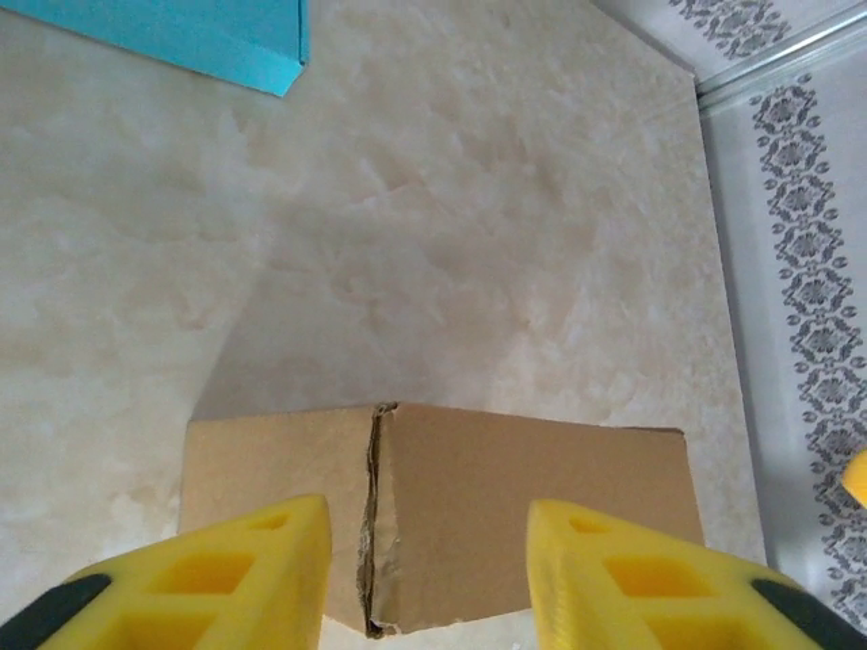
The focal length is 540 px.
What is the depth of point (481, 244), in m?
0.381
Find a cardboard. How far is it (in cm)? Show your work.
Pixel: (428, 486)
Endpoints: (429, 406), (450, 624)
Size in pixels = √((450 − 429)² + (624 − 406)²) = 219 px
Actual size ≈ 5.1 cm
Distance = focal length × actual size ÷ size in pixels = 540 × 5.1 ÷ 219 = 12.6 cm
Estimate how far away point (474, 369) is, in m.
0.358
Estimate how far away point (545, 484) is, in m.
0.157
